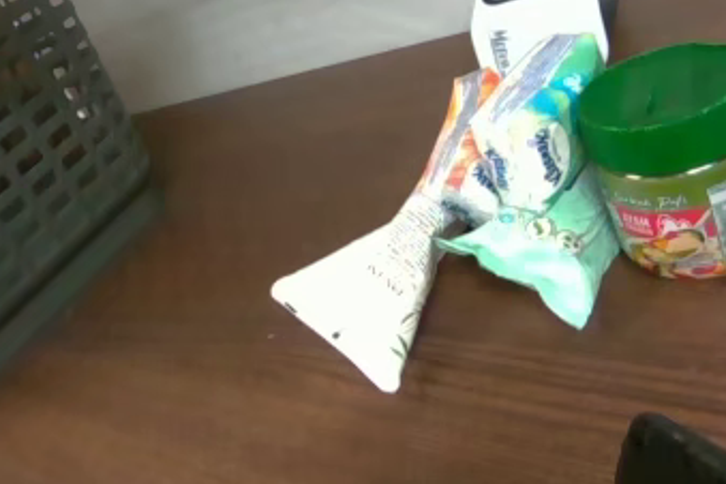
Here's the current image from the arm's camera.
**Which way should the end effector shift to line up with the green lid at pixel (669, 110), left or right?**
Right.

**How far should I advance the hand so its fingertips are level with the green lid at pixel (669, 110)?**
18.8 cm.

